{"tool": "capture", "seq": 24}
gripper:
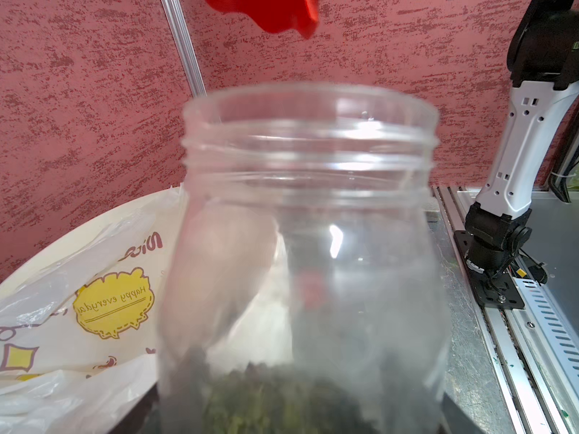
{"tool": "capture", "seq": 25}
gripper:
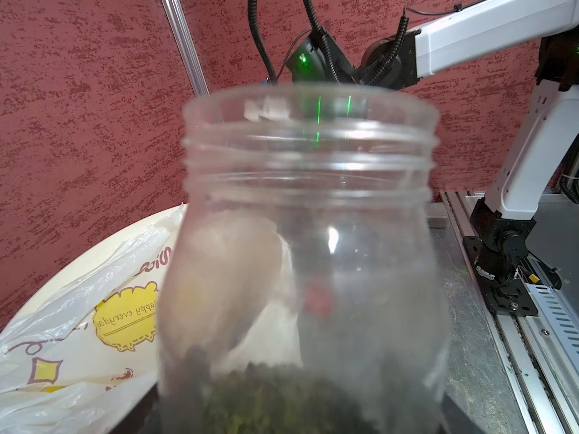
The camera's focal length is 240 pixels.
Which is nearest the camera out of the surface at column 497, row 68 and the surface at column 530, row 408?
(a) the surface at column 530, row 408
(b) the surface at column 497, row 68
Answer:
a
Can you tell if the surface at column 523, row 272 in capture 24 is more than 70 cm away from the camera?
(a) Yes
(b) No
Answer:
b
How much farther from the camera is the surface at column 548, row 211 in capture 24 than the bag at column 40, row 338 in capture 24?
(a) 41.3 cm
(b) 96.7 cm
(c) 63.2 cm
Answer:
a
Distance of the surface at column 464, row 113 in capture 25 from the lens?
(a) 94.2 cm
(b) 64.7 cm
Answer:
b
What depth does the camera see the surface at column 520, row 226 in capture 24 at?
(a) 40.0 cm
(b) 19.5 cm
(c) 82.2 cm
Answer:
a
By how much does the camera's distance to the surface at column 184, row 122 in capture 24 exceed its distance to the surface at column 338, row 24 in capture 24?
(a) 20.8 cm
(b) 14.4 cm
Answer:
b
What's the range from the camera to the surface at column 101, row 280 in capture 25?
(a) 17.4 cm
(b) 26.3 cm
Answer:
b
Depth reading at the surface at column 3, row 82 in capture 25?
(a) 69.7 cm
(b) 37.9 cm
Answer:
b
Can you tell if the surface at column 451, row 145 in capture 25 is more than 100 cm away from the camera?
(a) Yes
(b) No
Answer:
b
